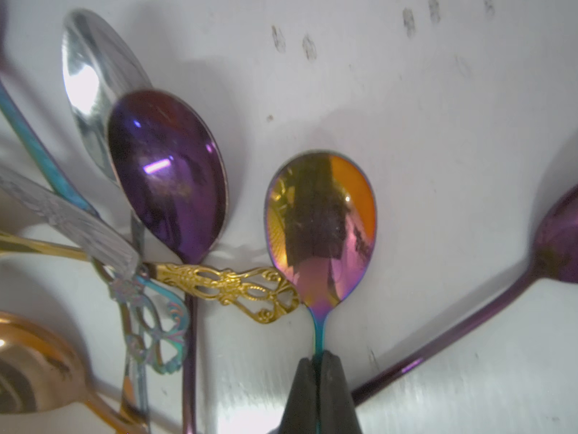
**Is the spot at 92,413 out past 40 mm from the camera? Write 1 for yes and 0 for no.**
1

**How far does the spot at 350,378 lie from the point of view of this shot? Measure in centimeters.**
roughly 9.6 cm

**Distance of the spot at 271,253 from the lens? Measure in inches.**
roughly 3.3 in

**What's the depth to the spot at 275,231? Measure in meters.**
roughly 0.083 m

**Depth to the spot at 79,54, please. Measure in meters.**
roughly 0.085 m

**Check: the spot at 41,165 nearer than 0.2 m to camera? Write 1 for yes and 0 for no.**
1

